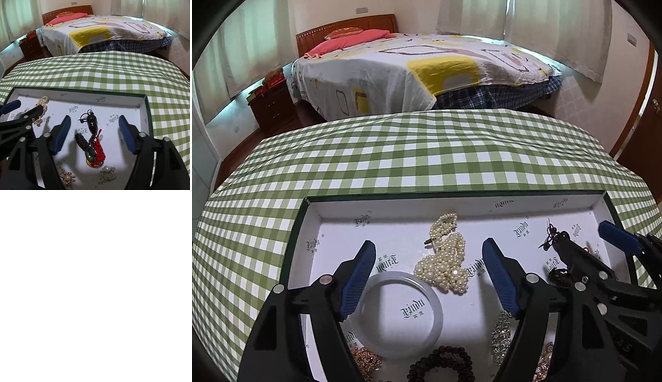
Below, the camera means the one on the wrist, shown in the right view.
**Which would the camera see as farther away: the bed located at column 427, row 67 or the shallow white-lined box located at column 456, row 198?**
the bed

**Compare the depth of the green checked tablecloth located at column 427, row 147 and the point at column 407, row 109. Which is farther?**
the point at column 407, row 109

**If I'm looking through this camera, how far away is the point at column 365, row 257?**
3.7 in

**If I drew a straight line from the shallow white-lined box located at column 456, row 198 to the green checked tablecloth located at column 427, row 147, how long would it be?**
4.0 in

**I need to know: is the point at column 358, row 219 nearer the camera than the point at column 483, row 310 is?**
no

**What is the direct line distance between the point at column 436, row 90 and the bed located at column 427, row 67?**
2.4 in

